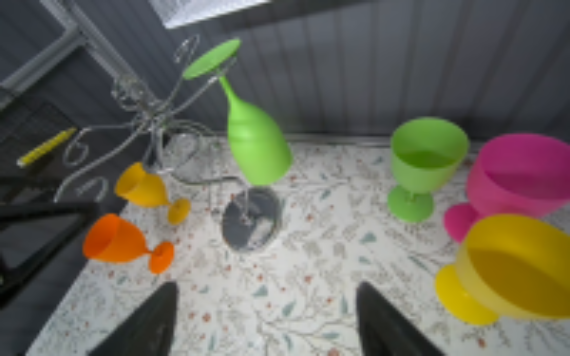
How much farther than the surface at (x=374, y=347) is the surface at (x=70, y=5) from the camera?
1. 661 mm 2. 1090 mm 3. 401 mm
3
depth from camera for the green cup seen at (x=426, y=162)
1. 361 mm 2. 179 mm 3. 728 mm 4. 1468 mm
1
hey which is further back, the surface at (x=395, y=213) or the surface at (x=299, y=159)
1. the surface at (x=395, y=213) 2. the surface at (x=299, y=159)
2
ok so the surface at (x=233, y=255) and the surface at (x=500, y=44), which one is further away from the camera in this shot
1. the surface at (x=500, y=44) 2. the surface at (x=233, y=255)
2
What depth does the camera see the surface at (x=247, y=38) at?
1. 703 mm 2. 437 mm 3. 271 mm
2
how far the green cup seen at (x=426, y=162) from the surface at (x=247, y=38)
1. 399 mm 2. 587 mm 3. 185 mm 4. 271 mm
1
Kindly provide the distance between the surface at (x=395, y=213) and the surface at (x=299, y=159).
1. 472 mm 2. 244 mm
2
